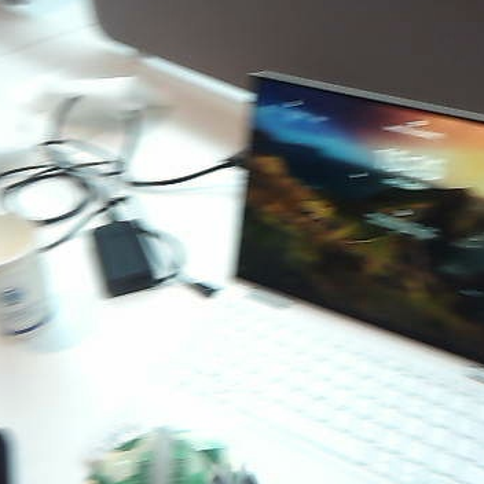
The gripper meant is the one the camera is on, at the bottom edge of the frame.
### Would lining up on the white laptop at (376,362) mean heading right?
yes

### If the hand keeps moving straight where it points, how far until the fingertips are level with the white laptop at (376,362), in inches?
12.7

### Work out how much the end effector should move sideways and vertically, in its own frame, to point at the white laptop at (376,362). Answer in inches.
right: 2.9; down: 10.7

